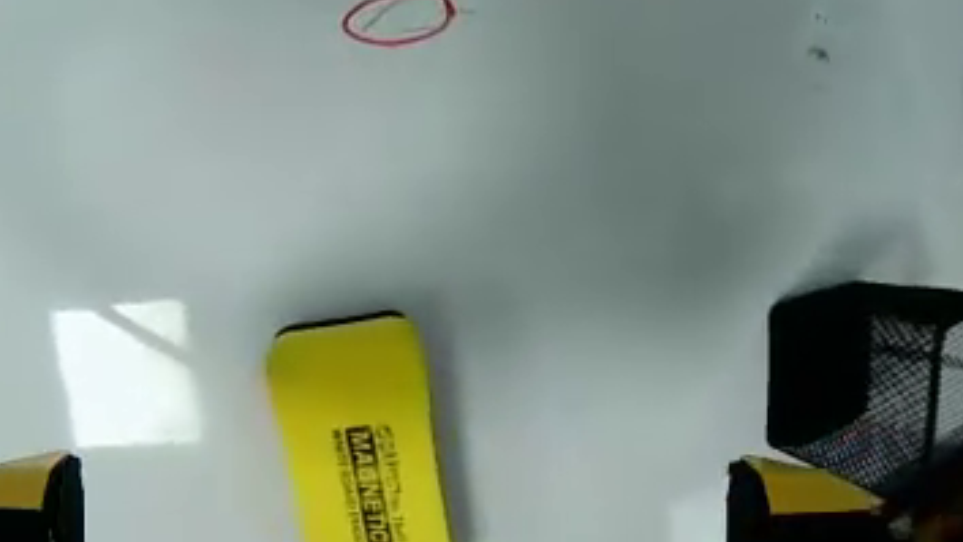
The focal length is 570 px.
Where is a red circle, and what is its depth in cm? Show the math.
Position in the image: (382, 1)
Opposite edges: (341, 26), (454, 10)
Apparent size = √((454 − 341)² + (26 − 10)²) = 114 px
Real size ≈ 4.3 cm
Distance = focal length × real size ÷ apparent size = 570 × 4.3 ÷ 114 = 21.5 cm
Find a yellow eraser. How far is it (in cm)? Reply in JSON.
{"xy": [352, 377], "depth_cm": 17.1}
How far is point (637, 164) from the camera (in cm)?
21.1
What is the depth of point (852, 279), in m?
0.221
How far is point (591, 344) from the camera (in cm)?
20.7
